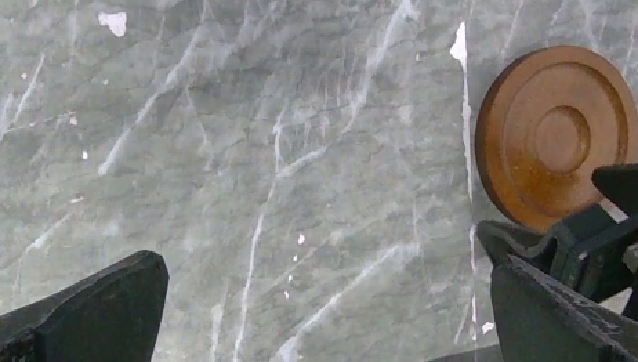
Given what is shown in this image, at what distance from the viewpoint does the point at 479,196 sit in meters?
0.339

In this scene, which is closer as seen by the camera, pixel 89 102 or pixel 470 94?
pixel 89 102

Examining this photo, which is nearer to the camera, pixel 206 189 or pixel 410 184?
pixel 206 189

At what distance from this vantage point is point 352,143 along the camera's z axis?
0.315m

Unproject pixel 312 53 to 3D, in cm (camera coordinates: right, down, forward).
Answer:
(-0.3, -6.5, 30.5)

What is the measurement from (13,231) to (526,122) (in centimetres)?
26.9

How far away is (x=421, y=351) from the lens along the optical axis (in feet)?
1.105

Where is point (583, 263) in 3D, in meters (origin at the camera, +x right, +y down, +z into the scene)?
(0.093, 0.029, 0.204)

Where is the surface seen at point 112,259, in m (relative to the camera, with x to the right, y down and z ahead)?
(-0.097, 0.037, 0.285)

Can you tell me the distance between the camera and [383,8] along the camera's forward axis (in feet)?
1.030

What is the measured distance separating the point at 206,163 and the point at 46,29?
0.091 meters

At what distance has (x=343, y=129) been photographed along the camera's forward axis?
1.027 ft

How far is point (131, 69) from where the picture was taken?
28.1cm

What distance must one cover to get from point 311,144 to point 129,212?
9.5cm

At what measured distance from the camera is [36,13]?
268mm

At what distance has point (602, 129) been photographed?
1.150ft

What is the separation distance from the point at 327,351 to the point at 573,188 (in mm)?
174

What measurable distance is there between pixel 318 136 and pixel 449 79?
8.2cm

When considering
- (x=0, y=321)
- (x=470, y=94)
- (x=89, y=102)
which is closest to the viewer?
(x=0, y=321)

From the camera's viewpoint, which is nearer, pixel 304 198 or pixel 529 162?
pixel 304 198

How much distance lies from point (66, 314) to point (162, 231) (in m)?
0.194

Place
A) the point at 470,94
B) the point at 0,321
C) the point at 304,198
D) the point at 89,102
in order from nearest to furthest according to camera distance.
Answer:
the point at 0,321
the point at 89,102
the point at 304,198
the point at 470,94

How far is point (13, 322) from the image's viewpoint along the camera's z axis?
0.097m
